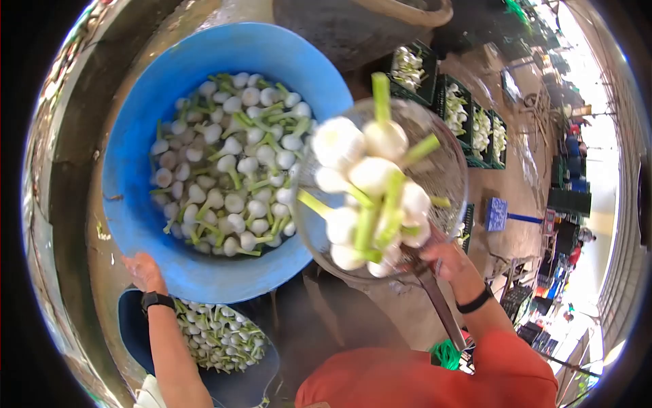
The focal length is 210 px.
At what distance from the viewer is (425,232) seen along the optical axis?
0.298 metres

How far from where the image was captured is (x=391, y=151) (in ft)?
0.789

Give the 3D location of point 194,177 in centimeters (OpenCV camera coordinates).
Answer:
(-40.0, -6.4, 48.1)

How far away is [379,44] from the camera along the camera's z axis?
563 mm

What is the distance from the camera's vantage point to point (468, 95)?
1.178 meters

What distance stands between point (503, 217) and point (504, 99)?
160.3 cm

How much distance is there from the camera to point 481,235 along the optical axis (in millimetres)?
1657

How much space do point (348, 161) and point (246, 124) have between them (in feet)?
1.384

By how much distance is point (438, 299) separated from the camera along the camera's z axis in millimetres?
321

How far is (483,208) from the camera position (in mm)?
1654

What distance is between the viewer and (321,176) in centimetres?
25.7

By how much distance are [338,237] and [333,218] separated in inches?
0.95

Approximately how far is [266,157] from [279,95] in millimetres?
192

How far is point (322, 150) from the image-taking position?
21.8 centimetres

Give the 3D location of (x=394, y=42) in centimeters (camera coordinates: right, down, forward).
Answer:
(19.6, -54.7, 54.4)

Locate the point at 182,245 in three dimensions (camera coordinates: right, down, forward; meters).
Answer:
(-0.462, 0.133, 0.486)

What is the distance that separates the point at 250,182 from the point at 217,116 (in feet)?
0.719

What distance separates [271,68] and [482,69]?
8.107 feet
